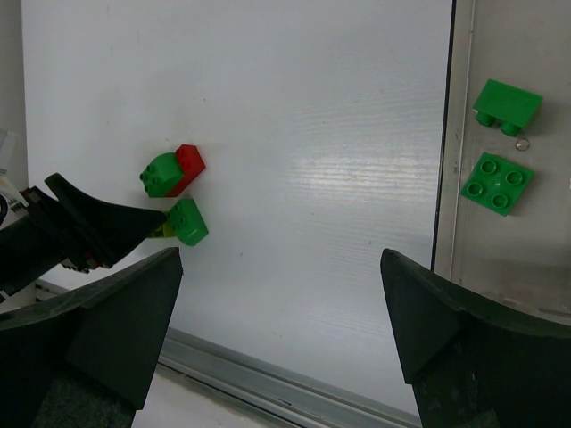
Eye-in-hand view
The green lego located at <504, 104> sits toward which compass direction, west or east, if this photo was taken with the camera level and looking south?
A: west B: east
A
If a detector's box for the green lego located at <504, 104> landed squarely on the red lego located at <191, 162>, is the box displaced to the right or left of where it belongs?
A: right B: left
B
If the camera may only move in a straight line, which of the red lego located at <191, 162> or the green lego located at <504, 104> is the longer trip to bump?
A: the green lego B: the red lego
B
